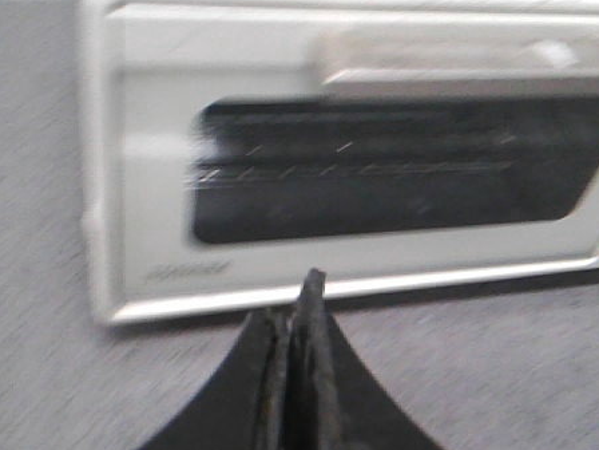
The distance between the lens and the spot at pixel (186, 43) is 23.8 centimeters.
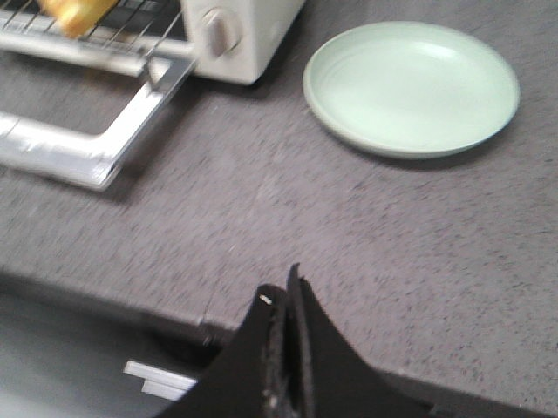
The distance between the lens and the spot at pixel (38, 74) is 48.1 centimeters.
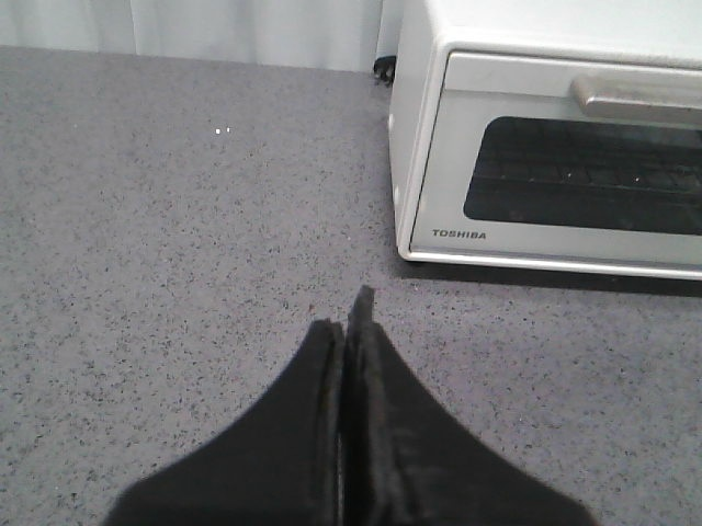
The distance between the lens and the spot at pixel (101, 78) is 66.3 centimeters.
